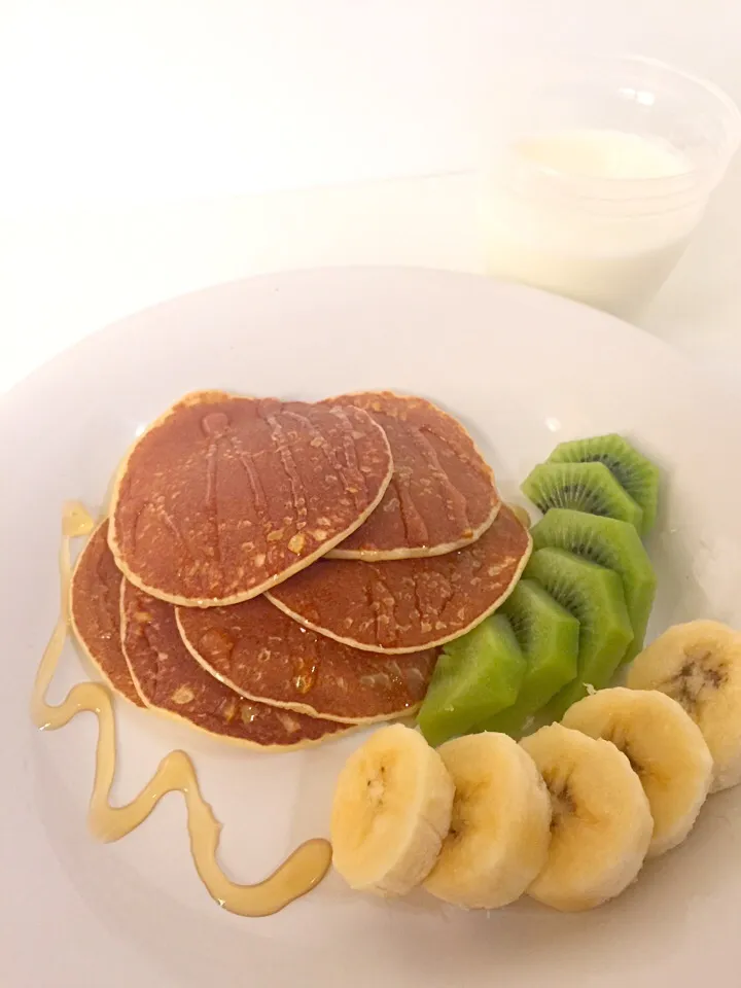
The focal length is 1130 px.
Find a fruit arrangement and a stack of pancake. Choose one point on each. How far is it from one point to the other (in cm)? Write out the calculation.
Fruit arrangement: at (557, 599), depth ≈ 28.8 cm
Stack of pancake: at (293, 564), depth ≈ 27.7 cm
Difference across the image ≈ 6.7 cm
Depth difference = 28.8 - 27.7 = 1.1 cm
Distance = √(difference across the image² + depth difference²) = √(6.7² + 1.1²) = 6.8 cm
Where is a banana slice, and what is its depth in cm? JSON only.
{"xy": [588, 818], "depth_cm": 23.2}
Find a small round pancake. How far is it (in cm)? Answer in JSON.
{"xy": [242, 494], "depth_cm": 29.1}
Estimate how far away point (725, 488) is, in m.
0.289
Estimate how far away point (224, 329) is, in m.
0.340
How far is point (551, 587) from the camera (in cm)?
28.9
